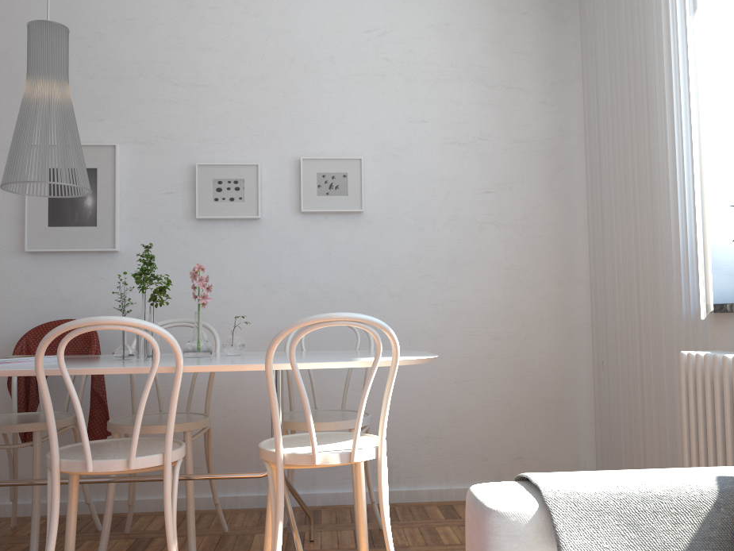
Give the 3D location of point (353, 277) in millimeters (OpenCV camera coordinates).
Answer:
(-67, 10, 3524)

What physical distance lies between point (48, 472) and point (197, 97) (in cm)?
208

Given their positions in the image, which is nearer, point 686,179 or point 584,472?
point 584,472

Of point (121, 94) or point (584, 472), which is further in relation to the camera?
point (121, 94)

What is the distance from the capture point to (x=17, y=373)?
2.04 meters

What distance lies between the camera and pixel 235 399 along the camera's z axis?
11.3ft

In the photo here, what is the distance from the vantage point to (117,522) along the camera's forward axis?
321 centimetres

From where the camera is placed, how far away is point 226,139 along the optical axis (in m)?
3.53

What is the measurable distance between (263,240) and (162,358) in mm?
1099

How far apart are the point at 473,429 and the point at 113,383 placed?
1.78 meters

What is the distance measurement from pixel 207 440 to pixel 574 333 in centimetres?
188

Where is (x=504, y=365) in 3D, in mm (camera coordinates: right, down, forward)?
(694, 456, 3547)

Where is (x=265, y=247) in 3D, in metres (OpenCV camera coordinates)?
(-0.51, -0.14, 3.51)

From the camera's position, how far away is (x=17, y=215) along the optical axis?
11.3ft

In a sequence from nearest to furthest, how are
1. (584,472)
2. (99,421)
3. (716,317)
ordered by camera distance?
(584,472)
(716,317)
(99,421)

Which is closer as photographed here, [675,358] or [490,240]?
[675,358]

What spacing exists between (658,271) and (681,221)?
0.26m

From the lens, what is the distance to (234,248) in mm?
3495

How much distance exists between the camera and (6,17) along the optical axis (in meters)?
3.50

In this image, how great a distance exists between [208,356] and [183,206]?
1162 millimetres

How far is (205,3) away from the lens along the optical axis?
140 inches

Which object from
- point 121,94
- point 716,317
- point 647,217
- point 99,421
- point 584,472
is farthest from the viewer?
point 121,94

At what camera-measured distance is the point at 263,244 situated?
138 inches
